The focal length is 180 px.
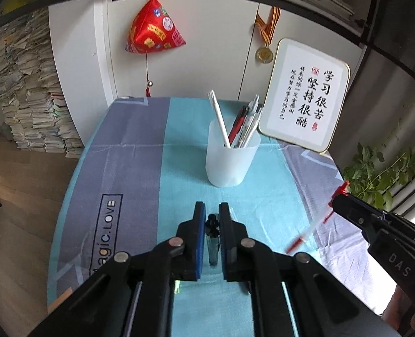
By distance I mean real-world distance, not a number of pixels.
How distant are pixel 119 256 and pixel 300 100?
42.0cm

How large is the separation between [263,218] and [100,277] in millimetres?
258

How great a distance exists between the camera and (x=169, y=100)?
18.00 inches

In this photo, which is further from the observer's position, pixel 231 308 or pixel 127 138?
pixel 127 138

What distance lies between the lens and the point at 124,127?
37.0 centimetres

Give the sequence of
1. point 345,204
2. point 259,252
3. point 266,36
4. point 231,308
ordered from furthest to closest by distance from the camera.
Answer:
point 266,36 → point 231,308 → point 345,204 → point 259,252

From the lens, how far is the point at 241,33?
0.477m

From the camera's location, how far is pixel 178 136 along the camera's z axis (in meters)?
0.367

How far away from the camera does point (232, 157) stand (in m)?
0.239

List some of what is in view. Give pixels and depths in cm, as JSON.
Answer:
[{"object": "red ornament", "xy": [154, 28], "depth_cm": 36.2}, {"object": "frosted white cup", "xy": [230, 158], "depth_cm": 24.2}, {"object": "dark pen", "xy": [213, 239], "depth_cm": 12.0}]

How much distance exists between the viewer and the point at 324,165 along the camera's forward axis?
36.0 cm

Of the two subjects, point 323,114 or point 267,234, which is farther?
point 323,114

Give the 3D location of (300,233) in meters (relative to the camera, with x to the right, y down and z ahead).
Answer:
(0.155, 0.111, 0.255)

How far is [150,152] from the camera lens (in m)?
0.332

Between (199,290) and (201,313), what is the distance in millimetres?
34

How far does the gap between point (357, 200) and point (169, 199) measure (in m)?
0.252

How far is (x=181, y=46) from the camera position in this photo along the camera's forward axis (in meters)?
0.512

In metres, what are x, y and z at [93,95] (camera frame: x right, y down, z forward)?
(-0.469, -0.290, 0.574)
